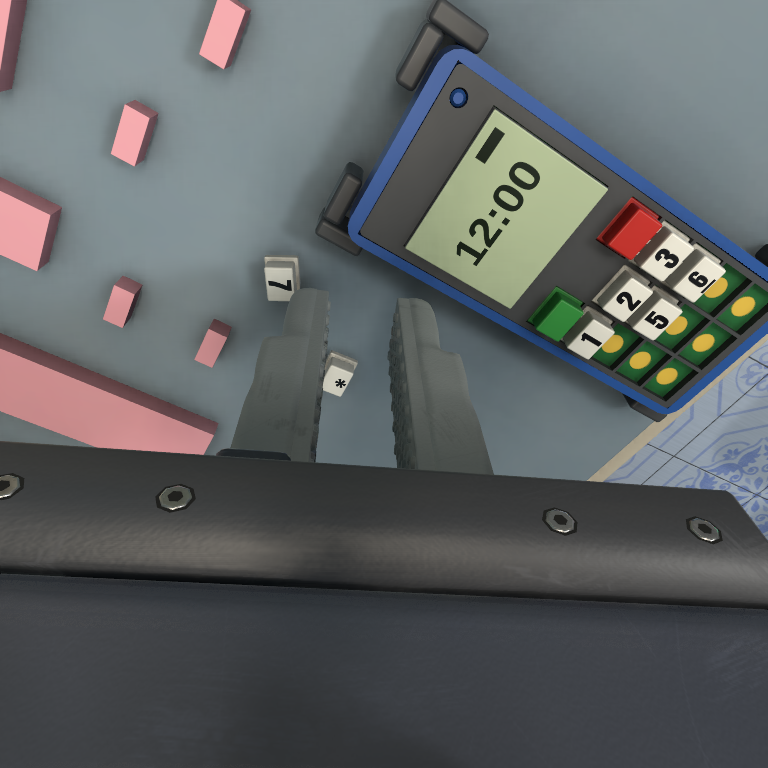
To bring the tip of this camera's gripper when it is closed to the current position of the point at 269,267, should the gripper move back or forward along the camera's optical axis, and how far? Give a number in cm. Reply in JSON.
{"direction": "forward", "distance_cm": 2.2}

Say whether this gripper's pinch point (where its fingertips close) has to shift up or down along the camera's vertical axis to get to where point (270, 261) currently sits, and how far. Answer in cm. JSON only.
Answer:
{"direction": "up", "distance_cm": 2.4}

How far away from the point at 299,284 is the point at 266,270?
1.4 centimetres

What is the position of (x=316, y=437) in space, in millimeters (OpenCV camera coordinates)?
(-14, 11, 114)

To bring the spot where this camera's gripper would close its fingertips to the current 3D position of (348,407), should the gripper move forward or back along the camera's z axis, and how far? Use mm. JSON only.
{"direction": "forward", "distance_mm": 67}

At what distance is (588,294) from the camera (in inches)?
6.88

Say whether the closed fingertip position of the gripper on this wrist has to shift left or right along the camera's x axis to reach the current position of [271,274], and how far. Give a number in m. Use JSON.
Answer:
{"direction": "left", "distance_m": 0.031}

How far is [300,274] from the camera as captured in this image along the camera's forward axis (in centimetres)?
19.5

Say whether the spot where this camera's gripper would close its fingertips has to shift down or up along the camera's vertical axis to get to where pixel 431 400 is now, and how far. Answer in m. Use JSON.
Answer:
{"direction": "down", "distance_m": 0.021}

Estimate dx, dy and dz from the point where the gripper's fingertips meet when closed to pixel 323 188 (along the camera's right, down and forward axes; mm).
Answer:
(-12, -45, 15)

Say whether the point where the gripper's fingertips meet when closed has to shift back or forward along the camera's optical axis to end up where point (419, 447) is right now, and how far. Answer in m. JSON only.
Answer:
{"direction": "back", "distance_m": 0.059}

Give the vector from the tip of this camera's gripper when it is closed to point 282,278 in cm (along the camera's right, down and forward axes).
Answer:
(-2.7, -1.8, 2.4)

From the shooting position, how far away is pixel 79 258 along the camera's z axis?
0.192 metres

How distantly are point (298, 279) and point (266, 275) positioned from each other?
0.041 ft

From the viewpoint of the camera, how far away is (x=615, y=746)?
1.99 inches

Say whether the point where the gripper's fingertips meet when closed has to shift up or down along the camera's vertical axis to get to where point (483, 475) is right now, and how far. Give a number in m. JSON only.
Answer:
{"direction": "down", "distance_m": 0.031}

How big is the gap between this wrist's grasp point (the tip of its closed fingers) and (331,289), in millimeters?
41

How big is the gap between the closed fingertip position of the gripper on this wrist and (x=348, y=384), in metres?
0.063

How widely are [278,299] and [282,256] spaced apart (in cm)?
1.5

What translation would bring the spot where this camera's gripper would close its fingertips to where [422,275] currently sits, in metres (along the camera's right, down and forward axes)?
(0.019, -0.016, 0.009)
